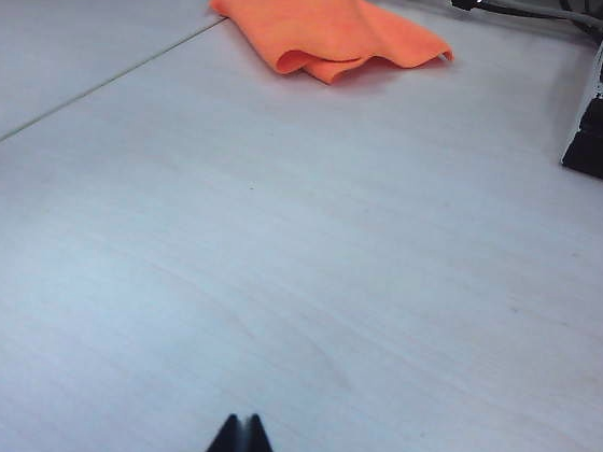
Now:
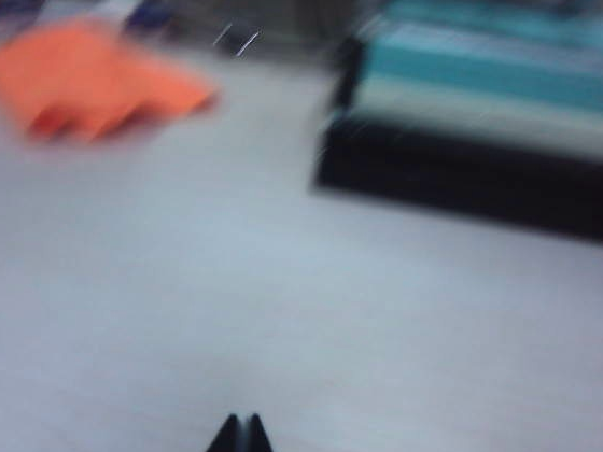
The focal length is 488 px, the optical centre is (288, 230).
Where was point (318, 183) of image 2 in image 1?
[566, 163]
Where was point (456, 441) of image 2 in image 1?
out of view
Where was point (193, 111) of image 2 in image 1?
[424, 68]
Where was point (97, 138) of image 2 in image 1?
[333, 83]
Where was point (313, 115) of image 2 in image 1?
[555, 89]
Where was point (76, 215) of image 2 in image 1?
[316, 156]
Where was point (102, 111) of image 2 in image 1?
[341, 57]
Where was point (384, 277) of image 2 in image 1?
out of view
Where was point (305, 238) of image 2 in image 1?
[553, 220]
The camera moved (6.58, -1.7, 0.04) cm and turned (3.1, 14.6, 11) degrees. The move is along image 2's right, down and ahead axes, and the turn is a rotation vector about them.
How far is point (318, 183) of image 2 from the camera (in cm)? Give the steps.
Match in image 1: (566, 163)
Lens distortion: small
Without the rotation = (566, 163) rotated by (-3.1, -14.6, -11) degrees = (406, 160)
Parallax in x = 406 - 318 = 88 px
Pixels from centre = 406 - 288 = 118 px
Depth = (focal length · move right - pixels from centre · move ahead) / parallax = (488 · 6.58 - 118 · 0.04) / 88 = (3211.04 - 4.72) / 88 = 3206.32 / 88 = 36.4 cm
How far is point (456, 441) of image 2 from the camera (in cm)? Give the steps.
Match in image 1: out of view, so can't triangulate
Estimated depth ≈ 22.1 cm
